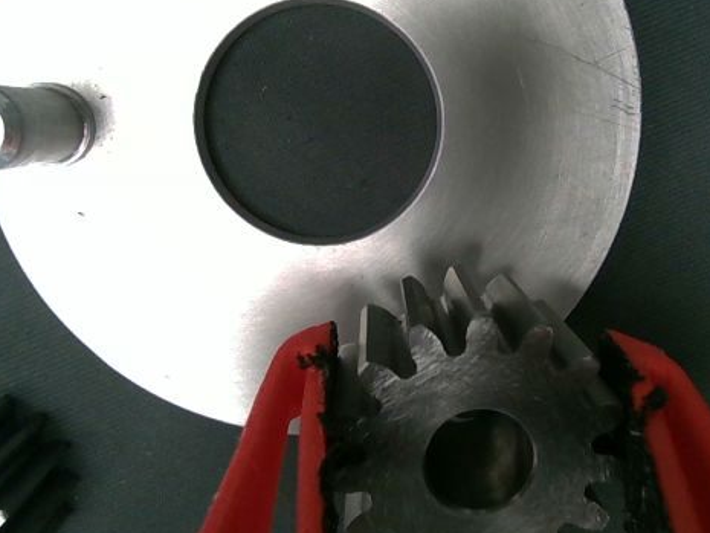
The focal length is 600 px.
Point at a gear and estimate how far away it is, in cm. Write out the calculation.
Pixel: (480, 445)
Edge pixels: (346, 415), (618, 420)
Size in the image = √((618 − 346)² + (420 − 415)²) = 272 px
Actual size ≈ 3.7 cm
Distance = focal length × actual size / size in the image = 600 × 3.7 / 272 = 8.2 cm
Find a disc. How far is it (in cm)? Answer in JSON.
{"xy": [522, 200], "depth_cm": 12.5}
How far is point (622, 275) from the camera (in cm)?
13.6
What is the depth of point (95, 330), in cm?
12.2
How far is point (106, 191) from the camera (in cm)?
11.7
